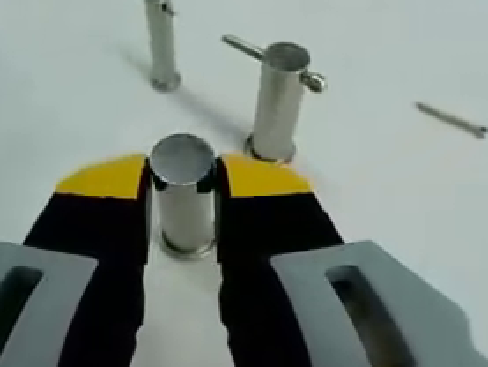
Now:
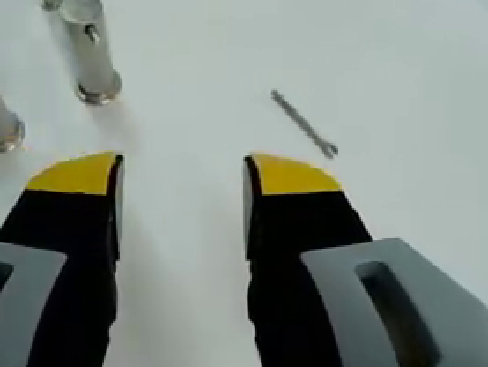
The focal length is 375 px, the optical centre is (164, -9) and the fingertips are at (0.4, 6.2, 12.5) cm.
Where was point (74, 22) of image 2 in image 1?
[282, 73]
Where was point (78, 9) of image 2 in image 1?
[289, 58]
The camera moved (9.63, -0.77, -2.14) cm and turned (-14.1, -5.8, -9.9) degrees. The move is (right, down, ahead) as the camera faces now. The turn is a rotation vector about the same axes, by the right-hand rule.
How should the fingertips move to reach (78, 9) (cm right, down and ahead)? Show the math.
Same point in image 1: (289, 58)
Lens distortion: small
Corrected for the turn = (289, 58) rotated by (14.1, 5.8, 9.9) degrees = (324, -10)
Parallax in x = 324 - 78 = 246 px
Pixels from centre = 324 - 164 = 160 px
Depth = (focal length × move right - pixels from centre × move ahead) / parallax = (375 × 9.63 - 160 × (-2.14)) / 246 = (3611.25 - (-342.4)) / 246 = 3953.65 / 246 = 16.1 cm
Right of the camera = (x - centre x) × depth / focal length = (78 - 164) × 16.1 / 375 = -3.7 cm
Down from the camera = (y - centre y) × depth / focal length = (9 - (-9)) × 16.1 / 375 = 0.8 cm
Offset = (right, down, depth) - fingertips = (-3.7, 0.8, 16.1) - (0.4, 6.2, 12.5) = (-4.1, -5.4, 3.6) cm
If I closed now, would that point be between the fingertips? no
